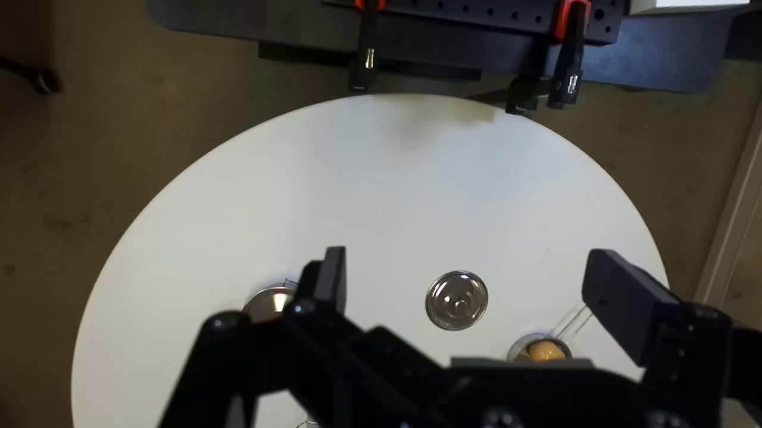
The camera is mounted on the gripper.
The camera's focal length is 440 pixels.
Not the length, the width: how wide is the lid at (456, 296)?
It measures about 9.2 cm.

